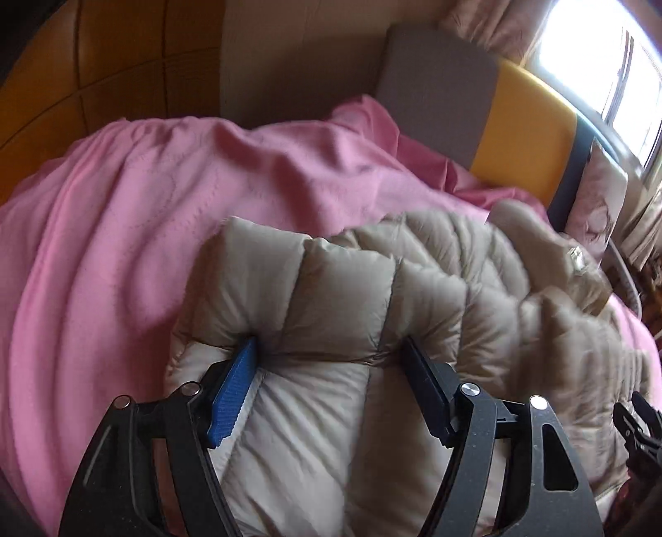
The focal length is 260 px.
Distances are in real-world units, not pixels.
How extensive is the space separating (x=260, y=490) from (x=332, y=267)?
3.76 inches

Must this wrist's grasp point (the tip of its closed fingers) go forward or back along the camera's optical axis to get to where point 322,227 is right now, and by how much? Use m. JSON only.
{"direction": "forward", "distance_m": 0.064}

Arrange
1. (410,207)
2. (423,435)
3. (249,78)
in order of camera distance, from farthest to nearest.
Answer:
1. (249,78)
2. (410,207)
3. (423,435)

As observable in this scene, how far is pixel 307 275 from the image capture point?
0.105m

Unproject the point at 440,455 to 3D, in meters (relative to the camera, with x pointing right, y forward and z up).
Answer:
(0.045, 0.079, -0.074)

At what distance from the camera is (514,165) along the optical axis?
0.633m

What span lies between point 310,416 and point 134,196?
249 millimetres

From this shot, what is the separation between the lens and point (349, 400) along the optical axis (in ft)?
0.325

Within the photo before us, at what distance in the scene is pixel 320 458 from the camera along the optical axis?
81mm

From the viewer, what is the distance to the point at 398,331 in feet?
0.355

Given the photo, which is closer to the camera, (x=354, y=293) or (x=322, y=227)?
(x=354, y=293)

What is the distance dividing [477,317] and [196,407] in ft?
0.408

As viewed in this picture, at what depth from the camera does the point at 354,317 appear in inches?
4.12

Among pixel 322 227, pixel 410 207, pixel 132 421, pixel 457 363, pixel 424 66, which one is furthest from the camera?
pixel 424 66

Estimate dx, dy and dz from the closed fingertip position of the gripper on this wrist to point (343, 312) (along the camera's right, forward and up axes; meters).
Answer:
(0.006, -0.026, 0.020)

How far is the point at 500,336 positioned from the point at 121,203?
0.309m

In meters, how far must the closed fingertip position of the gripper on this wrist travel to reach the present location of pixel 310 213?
0.112

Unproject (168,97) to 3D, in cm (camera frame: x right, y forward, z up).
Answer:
(-62.4, 65.2, 68.9)

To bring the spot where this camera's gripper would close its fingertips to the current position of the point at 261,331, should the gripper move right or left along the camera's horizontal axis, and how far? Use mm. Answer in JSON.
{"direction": "left", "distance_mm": 29}

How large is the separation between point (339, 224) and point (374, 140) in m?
0.528

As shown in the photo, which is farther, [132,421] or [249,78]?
[249,78]

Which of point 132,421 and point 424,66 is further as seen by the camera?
point 424,66

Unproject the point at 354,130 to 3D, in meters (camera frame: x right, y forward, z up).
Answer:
(0.049, 0.462, 0.299)

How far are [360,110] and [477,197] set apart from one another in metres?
0.407

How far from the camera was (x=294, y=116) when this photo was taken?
99.4 centimetres

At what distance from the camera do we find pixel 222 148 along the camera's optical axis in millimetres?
265

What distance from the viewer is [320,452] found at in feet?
0.273
